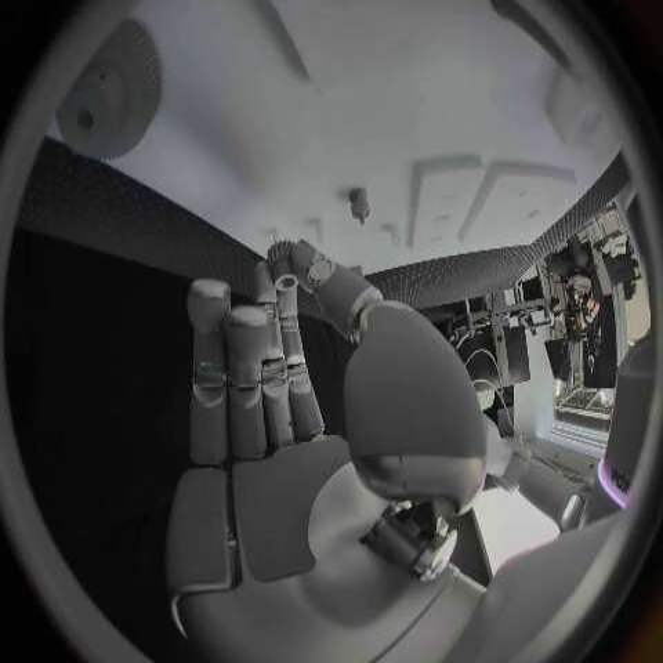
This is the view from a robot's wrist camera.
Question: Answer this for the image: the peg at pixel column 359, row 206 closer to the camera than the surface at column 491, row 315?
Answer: Yes

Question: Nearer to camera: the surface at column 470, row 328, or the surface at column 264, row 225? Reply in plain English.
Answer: For the surface at column 470, row 328 versus the surface at column 264, row 225, closer to the camera is the surface at column 264, row 225.

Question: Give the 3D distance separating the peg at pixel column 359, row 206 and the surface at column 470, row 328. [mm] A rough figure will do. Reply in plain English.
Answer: Measured point to point, the peg at pixel column 359, row 206 and the surface at column 470, row 328 are 1229 mm apart.

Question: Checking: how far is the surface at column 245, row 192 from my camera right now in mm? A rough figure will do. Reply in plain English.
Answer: Measured from the camera, the surface at column 245, row 192 is 112 mm away.

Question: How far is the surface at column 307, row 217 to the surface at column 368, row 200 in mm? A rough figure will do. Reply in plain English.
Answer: Taking depth into account, the surface at column 307, row 217 and the surface at column 368, row 200 are 53 mm apart.

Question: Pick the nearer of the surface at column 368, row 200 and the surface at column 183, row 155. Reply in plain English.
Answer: Of the surface at column 183, row 155 and the surface at column 368, row 200, the one nearer the lens is the surface at column 183, row 155.

